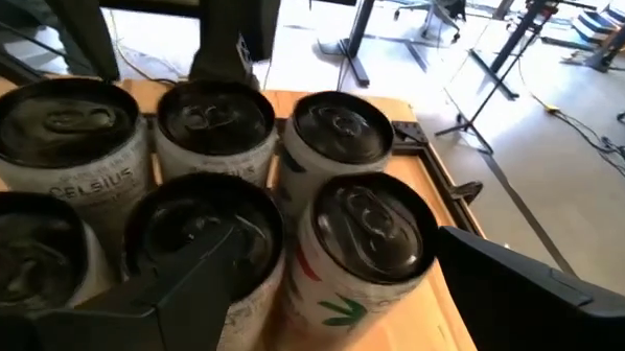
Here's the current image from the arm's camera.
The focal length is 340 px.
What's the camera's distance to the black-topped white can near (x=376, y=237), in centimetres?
The depth is 13.3 centimetres.
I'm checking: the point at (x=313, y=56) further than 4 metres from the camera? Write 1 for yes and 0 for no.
0
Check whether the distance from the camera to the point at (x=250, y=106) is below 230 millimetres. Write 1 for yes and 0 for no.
1
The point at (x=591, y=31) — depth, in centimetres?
Somewhere near 353.5 centimetres.
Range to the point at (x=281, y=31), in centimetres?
Close to 270.2 centimetres.
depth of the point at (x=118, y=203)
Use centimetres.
Somewhere near 14.4 centimetres.
